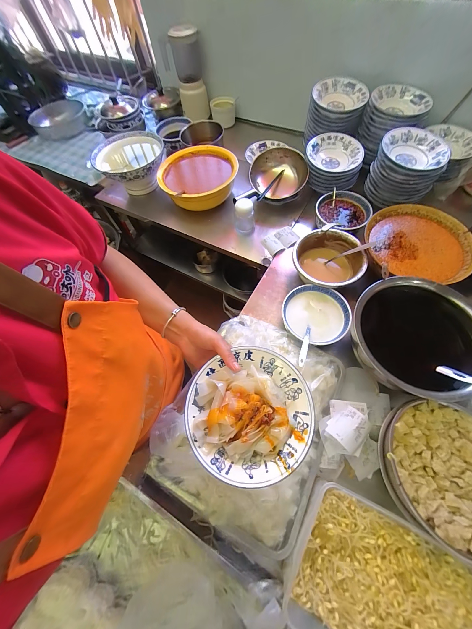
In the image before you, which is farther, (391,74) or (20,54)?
(20,54)

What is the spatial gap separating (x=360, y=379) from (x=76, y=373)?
2.055 ft

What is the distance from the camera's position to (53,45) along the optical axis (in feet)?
4.433

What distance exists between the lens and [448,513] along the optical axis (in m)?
0.406

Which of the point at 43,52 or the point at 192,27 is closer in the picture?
the point at 192,27

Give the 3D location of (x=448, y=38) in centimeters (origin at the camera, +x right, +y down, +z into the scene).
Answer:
(68.1, -88.3, 73.9)

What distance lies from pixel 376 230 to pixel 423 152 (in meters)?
0.312

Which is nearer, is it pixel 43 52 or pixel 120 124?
pixel 120 124

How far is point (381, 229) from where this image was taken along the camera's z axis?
2.314ft

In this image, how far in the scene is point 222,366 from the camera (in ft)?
1.309

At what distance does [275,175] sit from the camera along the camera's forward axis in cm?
90.7

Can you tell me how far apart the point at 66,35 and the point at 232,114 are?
41.32 inches

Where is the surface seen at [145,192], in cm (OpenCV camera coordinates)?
(-39.5, -53.2, 101.0)

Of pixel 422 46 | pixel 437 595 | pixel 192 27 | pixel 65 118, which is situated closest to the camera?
pixel 437 595

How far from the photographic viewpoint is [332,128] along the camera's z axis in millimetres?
897

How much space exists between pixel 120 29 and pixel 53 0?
1.205ft

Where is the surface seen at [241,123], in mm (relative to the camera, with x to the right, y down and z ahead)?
(29, -969, 1171)

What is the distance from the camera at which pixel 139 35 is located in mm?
1140

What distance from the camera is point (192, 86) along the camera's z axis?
1072 mm

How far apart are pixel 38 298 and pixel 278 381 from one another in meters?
0.338

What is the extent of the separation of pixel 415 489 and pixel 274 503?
264mm

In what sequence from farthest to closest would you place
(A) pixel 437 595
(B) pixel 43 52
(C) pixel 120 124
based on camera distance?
(B) pixel 43 52
(C) pixel 120 124
(A) pixel 437 595

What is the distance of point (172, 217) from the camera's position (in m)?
0.994
